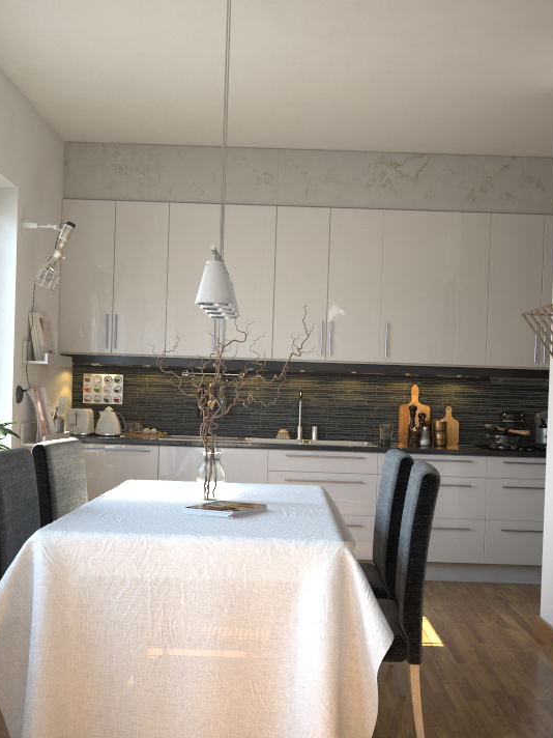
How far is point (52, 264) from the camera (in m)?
5.111
